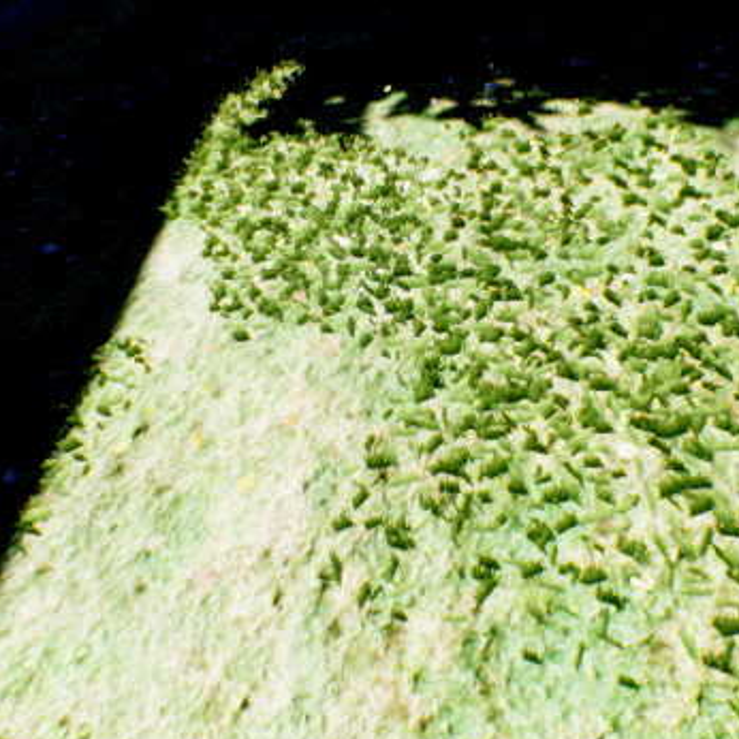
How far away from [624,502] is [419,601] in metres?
0.79

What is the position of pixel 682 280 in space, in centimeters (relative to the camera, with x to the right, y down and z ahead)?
(154, -45, 332)

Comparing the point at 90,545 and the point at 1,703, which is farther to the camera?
the point at 90,545

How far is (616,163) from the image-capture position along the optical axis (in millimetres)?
4375

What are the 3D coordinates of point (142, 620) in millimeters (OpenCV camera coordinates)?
(-819, 886, 2594)

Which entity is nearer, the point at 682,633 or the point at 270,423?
the point at 682,633

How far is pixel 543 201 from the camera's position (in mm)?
4245

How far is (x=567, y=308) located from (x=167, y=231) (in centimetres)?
302

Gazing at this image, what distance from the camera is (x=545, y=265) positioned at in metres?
3.73

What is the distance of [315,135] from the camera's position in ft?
18.6

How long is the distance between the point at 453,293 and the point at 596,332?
85 cm

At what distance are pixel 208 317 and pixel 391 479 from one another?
1.72 metres

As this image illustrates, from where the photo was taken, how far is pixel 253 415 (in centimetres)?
329

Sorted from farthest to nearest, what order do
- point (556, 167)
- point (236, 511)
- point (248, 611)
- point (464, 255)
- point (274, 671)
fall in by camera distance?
point (556, 167) > point (464, 255) > point (236, 511) > point (248, 611) > point (274, 671)

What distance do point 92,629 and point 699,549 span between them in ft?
6.97

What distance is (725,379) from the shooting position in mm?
2887

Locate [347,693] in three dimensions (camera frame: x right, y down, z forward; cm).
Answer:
(-7, 99, 226)

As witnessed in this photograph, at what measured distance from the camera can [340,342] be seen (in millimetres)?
3572

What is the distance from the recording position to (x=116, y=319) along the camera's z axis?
4.17m

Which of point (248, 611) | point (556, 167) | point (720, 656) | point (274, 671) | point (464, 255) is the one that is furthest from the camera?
point (556, 167)

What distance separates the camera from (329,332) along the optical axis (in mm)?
3639

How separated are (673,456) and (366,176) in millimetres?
3233

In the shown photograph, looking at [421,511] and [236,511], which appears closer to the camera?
[421,511]
